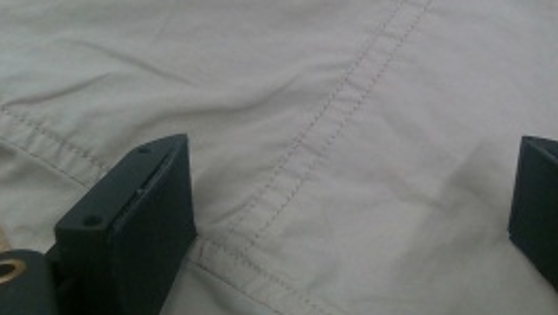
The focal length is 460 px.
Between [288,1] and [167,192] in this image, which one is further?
[288,1]

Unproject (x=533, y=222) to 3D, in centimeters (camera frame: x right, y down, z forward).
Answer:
(4.8, 1.2, 8.4)

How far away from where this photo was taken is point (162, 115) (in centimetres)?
11.5

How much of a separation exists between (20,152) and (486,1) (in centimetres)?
13.0

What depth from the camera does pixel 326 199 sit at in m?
0.11

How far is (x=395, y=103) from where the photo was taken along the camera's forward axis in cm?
12.0

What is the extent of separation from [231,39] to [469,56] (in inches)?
2.66

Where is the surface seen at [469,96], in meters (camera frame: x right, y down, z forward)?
(0.051, -0.016, 0.120)

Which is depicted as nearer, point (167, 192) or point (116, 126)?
point (167, 192)

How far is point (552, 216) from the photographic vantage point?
0.08 m

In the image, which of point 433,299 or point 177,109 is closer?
point 433,299

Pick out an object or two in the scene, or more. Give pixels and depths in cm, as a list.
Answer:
- cloth (412, 62): 12.6 cm

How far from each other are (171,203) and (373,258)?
0.05 metres

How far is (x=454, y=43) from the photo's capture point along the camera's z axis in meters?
0.13

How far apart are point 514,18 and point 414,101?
45 mm

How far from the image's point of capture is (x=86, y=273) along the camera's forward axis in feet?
0.21

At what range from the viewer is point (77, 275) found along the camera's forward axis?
65 mm

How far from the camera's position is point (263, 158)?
11.4cm
